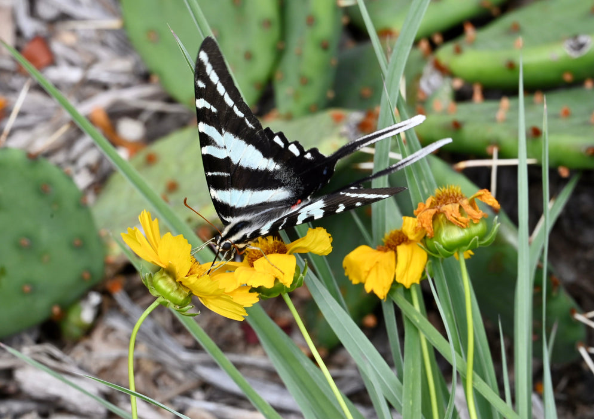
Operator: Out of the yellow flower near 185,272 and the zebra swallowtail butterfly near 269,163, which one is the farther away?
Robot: The zebra swallowtail butterfly
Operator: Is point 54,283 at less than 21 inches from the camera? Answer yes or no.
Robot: Yes
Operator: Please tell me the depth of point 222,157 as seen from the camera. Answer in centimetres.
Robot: 21.1 centimetres
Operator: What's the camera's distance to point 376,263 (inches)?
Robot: 7.5 inches
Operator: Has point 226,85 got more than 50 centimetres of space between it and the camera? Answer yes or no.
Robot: No
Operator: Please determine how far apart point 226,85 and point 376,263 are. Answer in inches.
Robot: 2.2 inches
